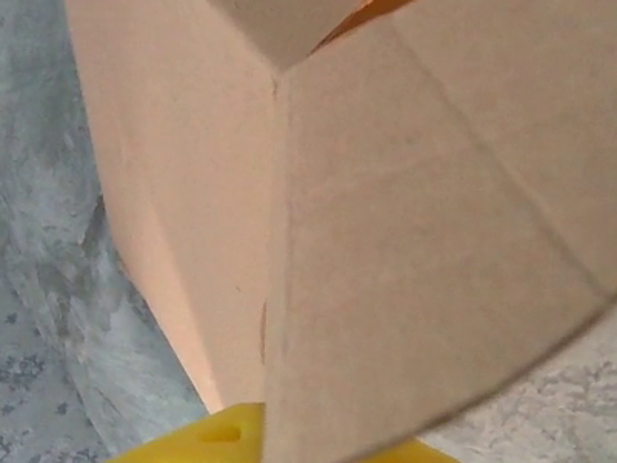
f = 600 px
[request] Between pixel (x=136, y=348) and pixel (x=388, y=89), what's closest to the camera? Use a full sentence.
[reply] Comparing pixel (x=136, y=348) and pixel (x=388, y=89), the smaller distance from the camera belongs to pixel (x=388, y=89).
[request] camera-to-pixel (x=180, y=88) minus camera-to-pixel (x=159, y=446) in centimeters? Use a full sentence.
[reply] Subtracting the depth of pixel (x=159, y=446) from that of pixel (x=180, y=88) gives 3.1 centimeters.
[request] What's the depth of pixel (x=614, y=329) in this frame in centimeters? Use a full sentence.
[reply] The camera sees pixel (x=614, y=329) at a depth of 13.1 centimeters.
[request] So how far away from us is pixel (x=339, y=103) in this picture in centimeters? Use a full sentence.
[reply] The distance between the camera and pixel (x=339, y=103) comes out to 7.1 centimeters.
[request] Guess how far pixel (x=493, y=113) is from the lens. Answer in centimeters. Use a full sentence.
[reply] From the viewpoint of this photo, pixel (x=493, y=113) is 6.4 centimeters away.
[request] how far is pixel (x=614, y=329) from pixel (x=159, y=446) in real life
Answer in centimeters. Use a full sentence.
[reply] The distance separating pixel (x=159, y=446) and pixel (x=614, y=329) is roughly 10.0 centimeters.
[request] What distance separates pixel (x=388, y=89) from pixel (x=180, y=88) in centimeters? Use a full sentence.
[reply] The actual distance between pixel (x=388, y=89) and pixel (x=180, y=88) is close to 5.1 centimeters.
